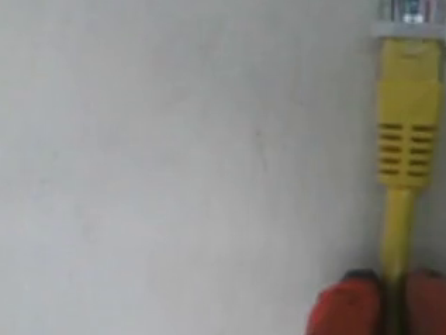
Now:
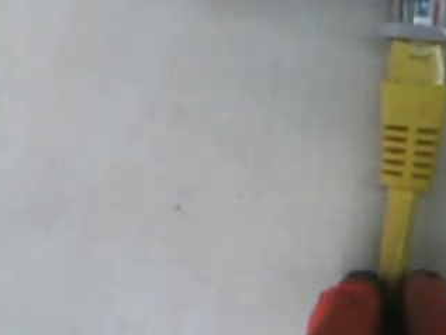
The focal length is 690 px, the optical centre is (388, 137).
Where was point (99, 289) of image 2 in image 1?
out of view
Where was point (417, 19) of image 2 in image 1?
moved
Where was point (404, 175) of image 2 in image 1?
moved
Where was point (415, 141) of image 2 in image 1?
moved
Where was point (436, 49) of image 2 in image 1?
moved
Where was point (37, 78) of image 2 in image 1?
out of view
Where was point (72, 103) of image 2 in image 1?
out of view
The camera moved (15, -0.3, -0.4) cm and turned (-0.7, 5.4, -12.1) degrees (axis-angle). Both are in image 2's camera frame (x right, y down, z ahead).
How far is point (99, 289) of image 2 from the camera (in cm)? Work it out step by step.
Match in image 1: out of view, so can't triangulate
Depth by eye ~ 12.4 cm
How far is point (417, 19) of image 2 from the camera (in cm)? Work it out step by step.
Match in image 1: it moved, so can't triangulate
Depth by eye ~ 11.1 cm
